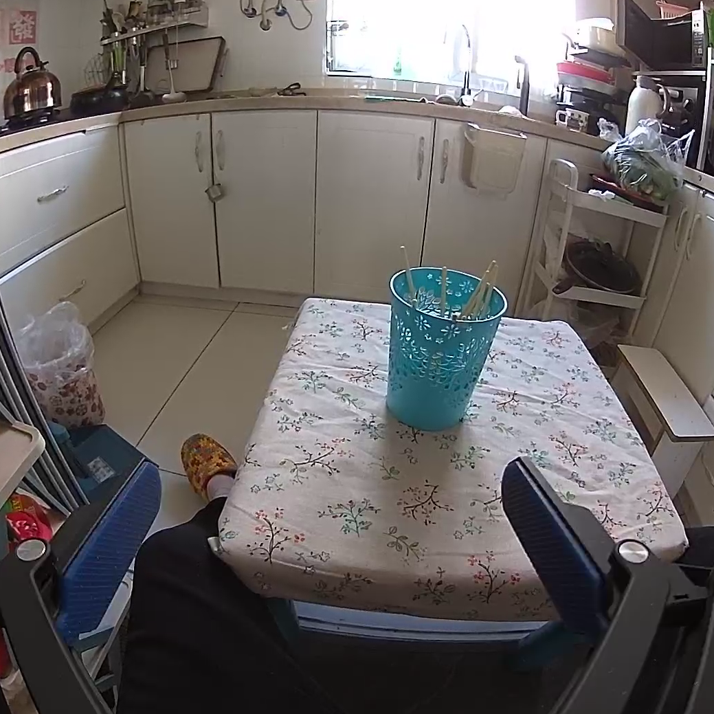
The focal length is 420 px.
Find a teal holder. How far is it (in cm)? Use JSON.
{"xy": [439, 353], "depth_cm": 41.9}
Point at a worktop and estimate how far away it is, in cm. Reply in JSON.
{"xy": [367, 501], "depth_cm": 39.3}
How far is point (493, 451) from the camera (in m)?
0.455
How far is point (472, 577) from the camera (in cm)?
31.6
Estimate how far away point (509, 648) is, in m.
0.576
